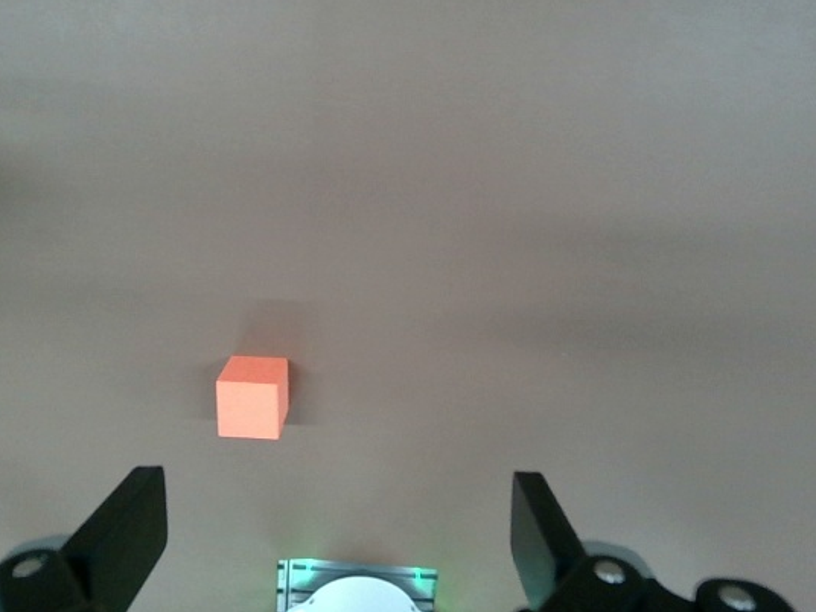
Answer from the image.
left/right distance from the fingertips to the orange block at (253, 396)
Answer in millimeters. No need to be exact.
left 113 mm
remaining TCP advance to the orange block at (253, 396), in millimeters? No need to be exact.
407 mm
